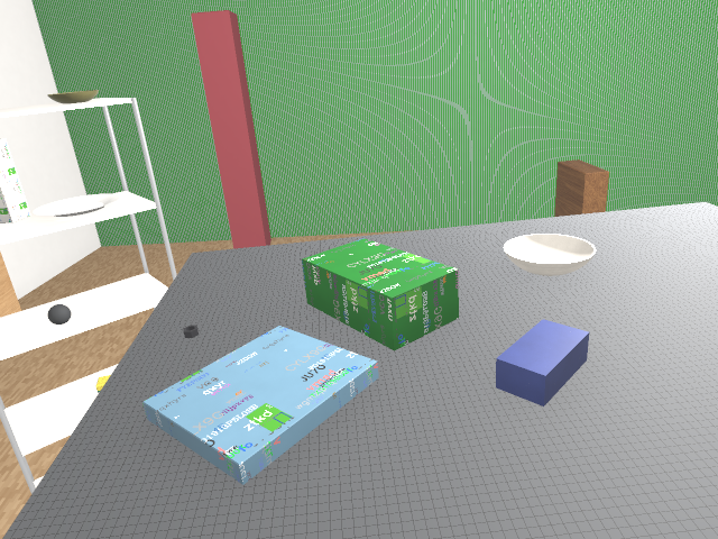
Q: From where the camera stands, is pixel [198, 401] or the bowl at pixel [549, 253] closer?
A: Pixel [198, 401].
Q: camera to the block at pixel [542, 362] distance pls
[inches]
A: 18.2 inches.
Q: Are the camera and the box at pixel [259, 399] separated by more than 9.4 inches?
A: Yes.
